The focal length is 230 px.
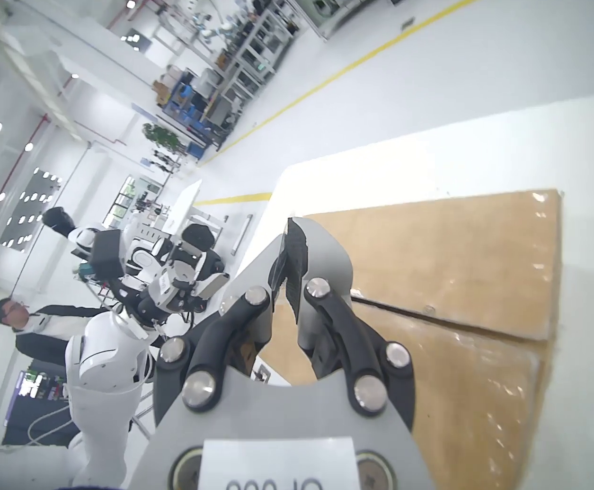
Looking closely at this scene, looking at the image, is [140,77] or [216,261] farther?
[140,77]

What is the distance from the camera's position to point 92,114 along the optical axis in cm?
516.6

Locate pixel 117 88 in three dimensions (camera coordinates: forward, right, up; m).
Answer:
(4.085, -3.548, 3.067)

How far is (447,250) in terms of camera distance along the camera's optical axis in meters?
0.206

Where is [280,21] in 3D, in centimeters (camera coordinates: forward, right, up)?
(392.8, -30.4, 416.4)

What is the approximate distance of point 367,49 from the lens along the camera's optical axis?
207.7 cm

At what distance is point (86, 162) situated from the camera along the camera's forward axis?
211.66 inches

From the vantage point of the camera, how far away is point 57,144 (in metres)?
5.212

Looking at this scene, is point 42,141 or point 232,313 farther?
point 42,141

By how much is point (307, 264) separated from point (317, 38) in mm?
4524

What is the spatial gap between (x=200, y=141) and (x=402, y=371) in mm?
6278

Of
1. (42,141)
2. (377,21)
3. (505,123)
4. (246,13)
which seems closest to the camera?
(505,123)

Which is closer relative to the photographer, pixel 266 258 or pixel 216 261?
pixel 266 258

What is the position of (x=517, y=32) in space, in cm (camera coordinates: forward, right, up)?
(102.5, 116.2, 110.9)

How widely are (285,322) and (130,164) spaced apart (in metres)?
7.489

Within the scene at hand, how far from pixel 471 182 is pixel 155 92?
621.6cm

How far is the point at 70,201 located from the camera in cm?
521.2

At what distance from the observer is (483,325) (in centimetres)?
16.5

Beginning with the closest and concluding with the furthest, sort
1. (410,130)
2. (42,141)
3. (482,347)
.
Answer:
1. (482,347)
2. (410,130)
3. (42,141)

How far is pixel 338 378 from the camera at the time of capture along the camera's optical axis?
2.48 inches

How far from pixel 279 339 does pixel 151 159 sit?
7135 mm

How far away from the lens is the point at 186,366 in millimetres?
67

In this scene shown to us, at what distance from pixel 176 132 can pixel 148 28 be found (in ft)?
8.076
